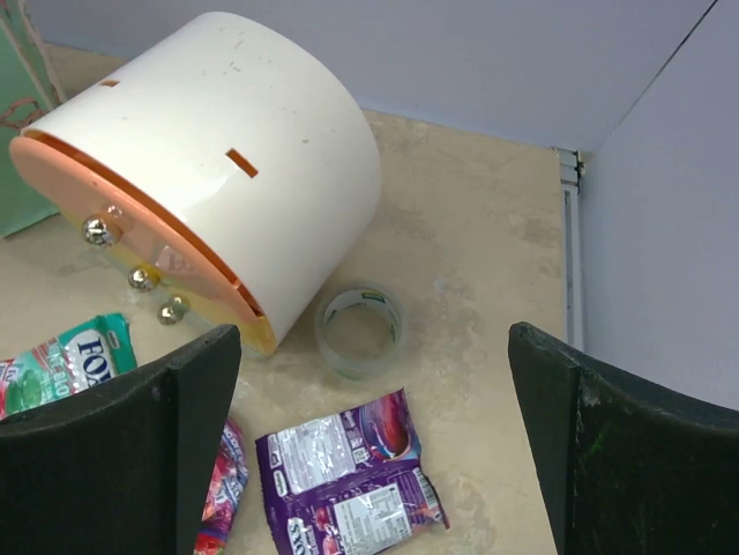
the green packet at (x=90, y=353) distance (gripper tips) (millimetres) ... 396
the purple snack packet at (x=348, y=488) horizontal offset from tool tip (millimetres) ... 25 left
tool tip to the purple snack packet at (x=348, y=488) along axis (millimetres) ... 30
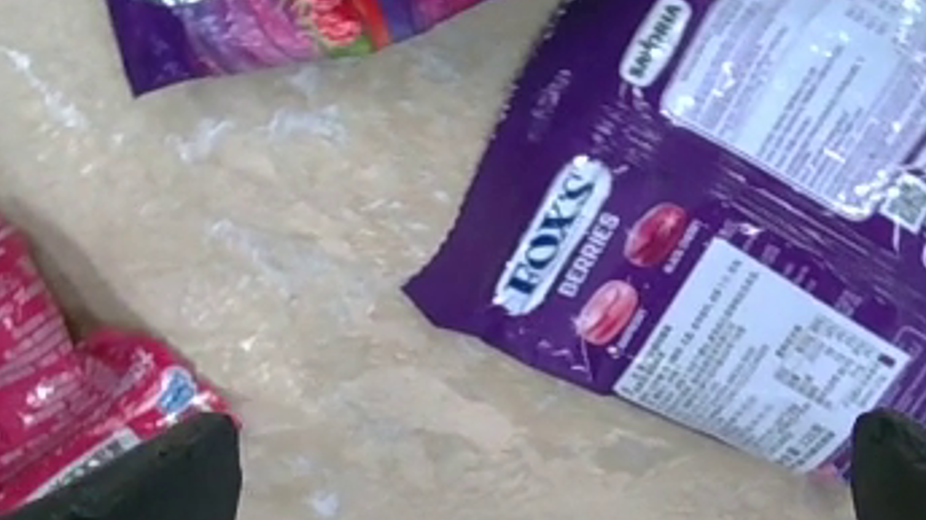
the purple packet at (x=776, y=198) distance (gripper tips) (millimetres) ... 138
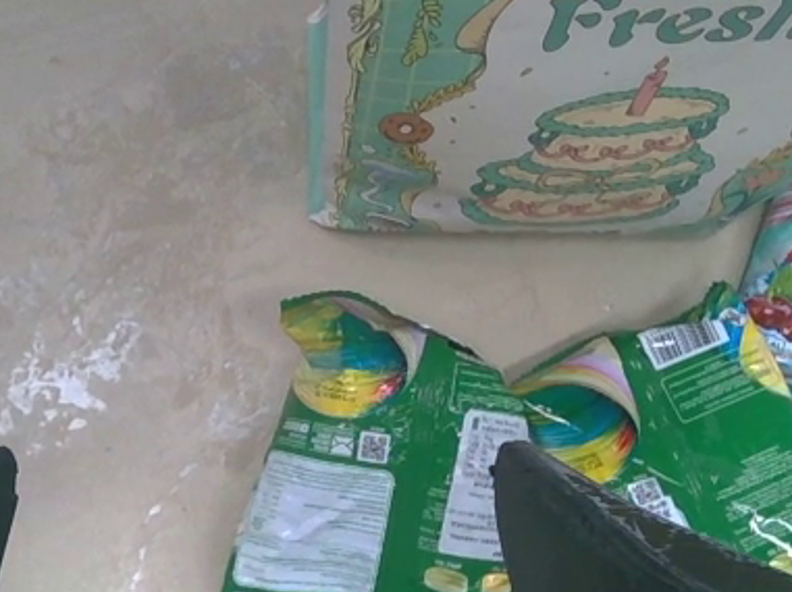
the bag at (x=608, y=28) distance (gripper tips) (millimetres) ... 170
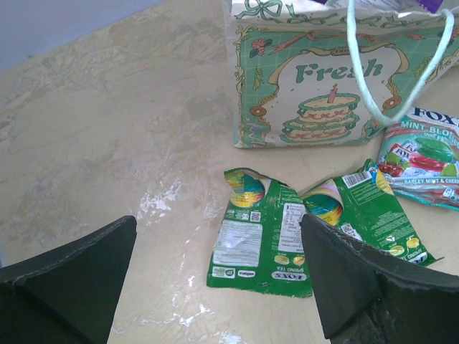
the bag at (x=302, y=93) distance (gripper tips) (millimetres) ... 185
